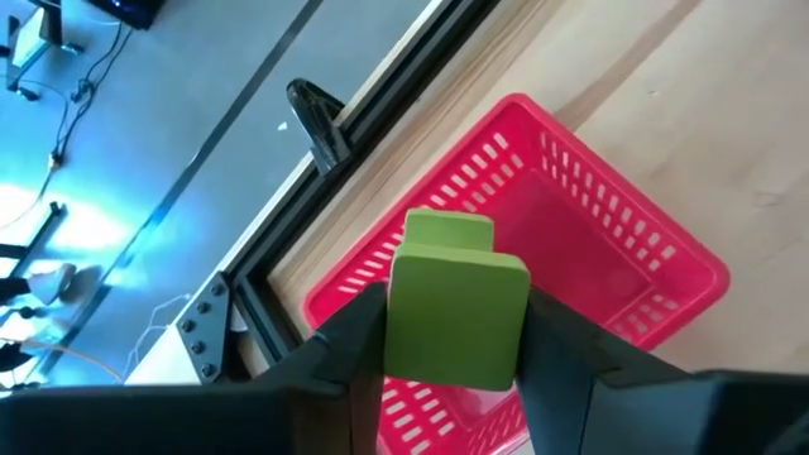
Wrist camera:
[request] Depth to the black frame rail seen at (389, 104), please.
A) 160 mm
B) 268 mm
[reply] B) 268 mm
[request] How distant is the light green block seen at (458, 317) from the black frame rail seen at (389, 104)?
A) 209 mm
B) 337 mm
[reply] A) 209 mm
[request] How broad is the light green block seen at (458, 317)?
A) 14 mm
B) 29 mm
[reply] B) 29 mm
